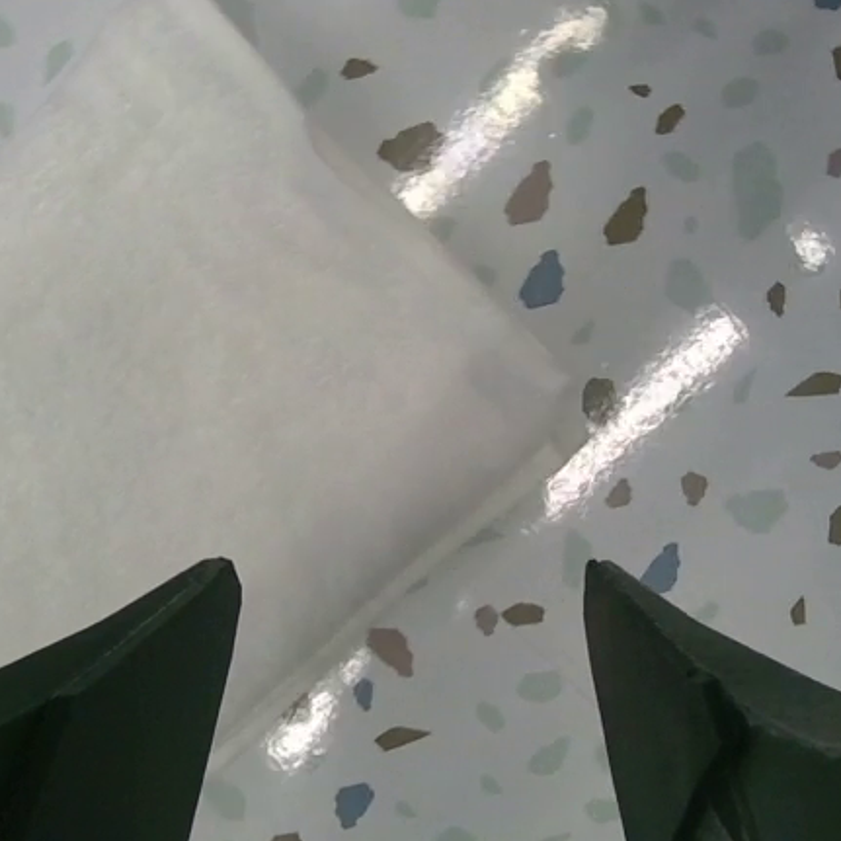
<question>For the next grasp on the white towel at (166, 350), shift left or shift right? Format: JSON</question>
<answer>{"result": "left"}</answer>
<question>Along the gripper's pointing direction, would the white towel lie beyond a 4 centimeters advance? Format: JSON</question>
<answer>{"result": true}</answer>
